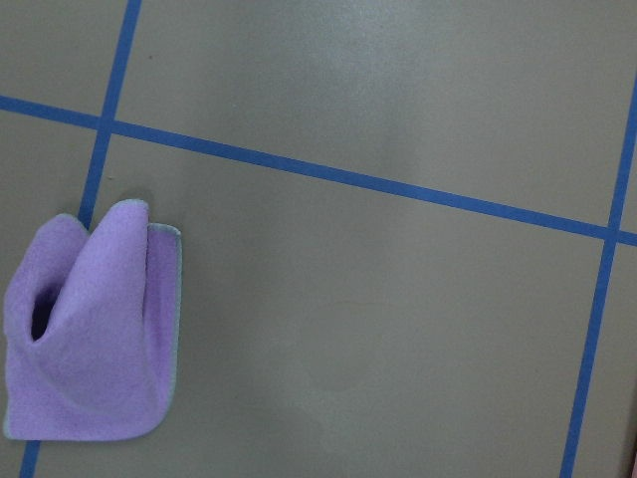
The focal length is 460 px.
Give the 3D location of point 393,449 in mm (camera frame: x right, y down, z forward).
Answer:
(56, 162, 350)

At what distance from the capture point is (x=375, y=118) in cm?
35.2

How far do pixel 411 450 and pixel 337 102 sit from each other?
272mm

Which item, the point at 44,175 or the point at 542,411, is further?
the point at 542,411

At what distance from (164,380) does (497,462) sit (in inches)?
10.24

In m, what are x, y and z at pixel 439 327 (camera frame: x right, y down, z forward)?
(0.092, 0.069, 0.354)

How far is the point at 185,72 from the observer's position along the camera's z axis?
1.125 feet

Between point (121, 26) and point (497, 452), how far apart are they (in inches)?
16.94

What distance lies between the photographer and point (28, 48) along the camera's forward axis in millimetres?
336

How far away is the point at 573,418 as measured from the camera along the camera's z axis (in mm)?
360

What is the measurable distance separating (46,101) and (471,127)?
12.55 inches

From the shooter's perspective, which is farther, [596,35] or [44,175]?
[596,35]

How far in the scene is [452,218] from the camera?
0.355 meters

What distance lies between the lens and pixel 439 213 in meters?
0.355

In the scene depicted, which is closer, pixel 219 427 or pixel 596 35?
pixel 219 427

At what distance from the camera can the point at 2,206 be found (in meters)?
0.333

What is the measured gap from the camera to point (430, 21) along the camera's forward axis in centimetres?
35.6

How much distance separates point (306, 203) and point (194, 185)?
0.275 ft

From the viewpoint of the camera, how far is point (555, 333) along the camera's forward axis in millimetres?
360

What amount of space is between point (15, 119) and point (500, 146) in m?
0.364

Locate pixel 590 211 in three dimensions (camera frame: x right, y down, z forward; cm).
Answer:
(21.4, -2.0, 36.3)
